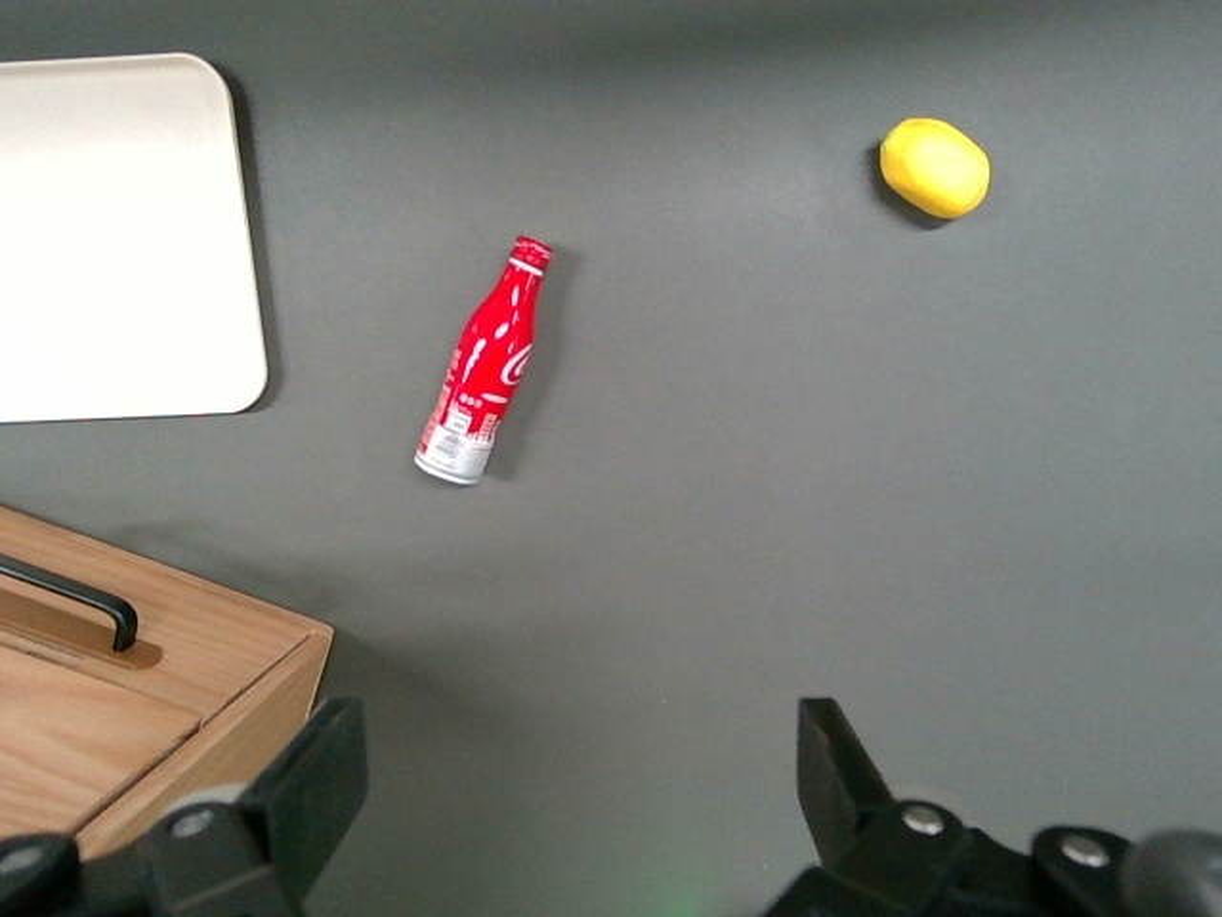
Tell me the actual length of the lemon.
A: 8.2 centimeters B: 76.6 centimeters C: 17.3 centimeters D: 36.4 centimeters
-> A
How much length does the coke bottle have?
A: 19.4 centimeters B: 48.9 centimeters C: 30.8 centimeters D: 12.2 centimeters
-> A
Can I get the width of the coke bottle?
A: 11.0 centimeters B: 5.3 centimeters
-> B
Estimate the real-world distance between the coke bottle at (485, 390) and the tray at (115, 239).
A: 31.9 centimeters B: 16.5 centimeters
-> A
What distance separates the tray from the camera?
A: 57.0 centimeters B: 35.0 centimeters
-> A
